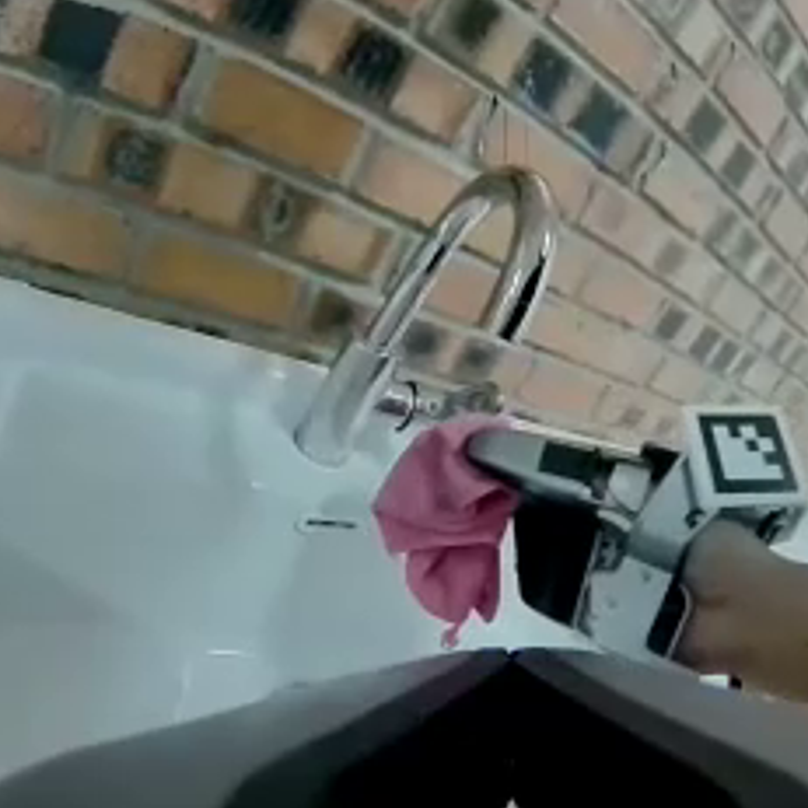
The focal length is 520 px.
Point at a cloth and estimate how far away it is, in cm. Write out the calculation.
Location: (442, 512)
Opposite edges: (427, 434), (477, 616)
Size in the image = √((477 − 427)² + (616 − 434)²) = 189 px
Physical size ≈ 12.0 cm
Depth = focal length × physical size ÷ size in the image = 520 × 12.0 ÷ 189 = 33.0 cm
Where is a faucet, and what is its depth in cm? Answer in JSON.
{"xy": [348, 397], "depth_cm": 37.9}
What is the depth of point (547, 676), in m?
0.09
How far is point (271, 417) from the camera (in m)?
0.40
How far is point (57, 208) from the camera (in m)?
0.29
